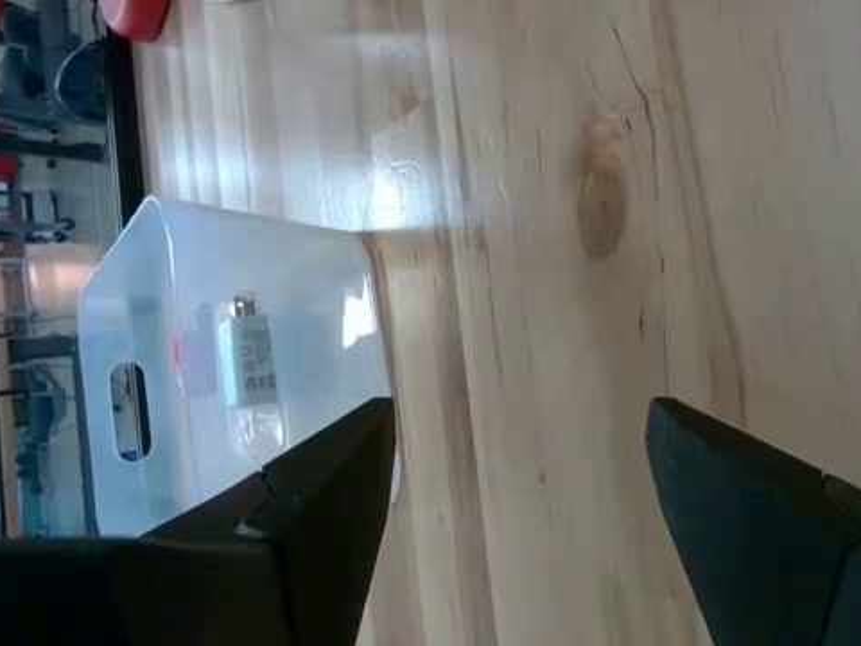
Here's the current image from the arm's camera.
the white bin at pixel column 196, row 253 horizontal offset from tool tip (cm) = left 10.9
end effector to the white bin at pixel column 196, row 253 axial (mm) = 99
